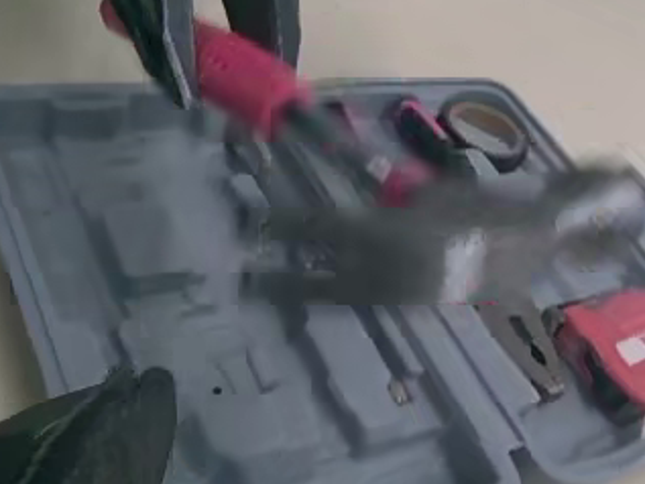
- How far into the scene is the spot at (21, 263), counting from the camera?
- approx. 23.9 centimeters
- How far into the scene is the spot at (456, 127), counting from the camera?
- approx. 36.4 centimeters
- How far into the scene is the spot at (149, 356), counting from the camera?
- approx. 23.2 centimeters
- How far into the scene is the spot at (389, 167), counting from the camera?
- approx. 17.2 centimeters
